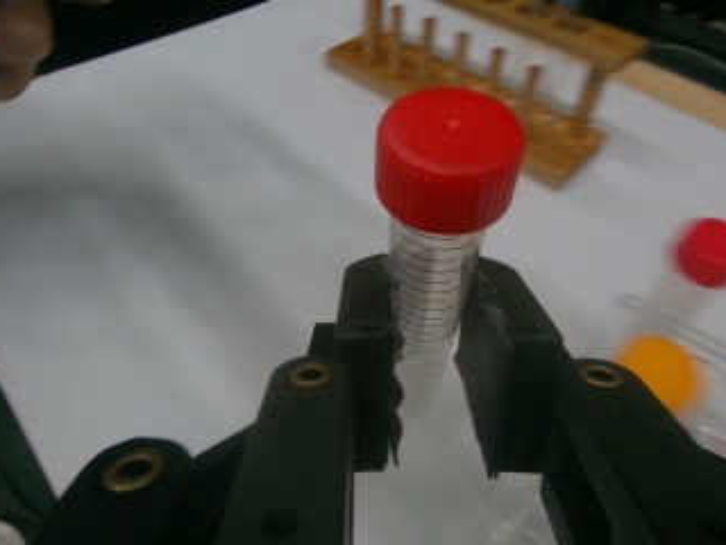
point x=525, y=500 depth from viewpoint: 0.216 m.
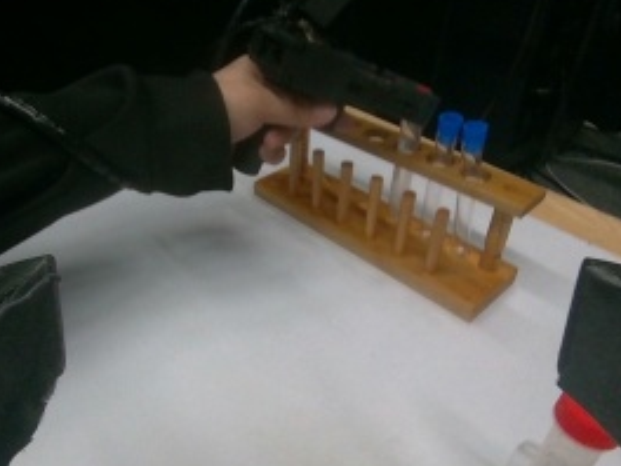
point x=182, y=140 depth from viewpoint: 0.324 m.
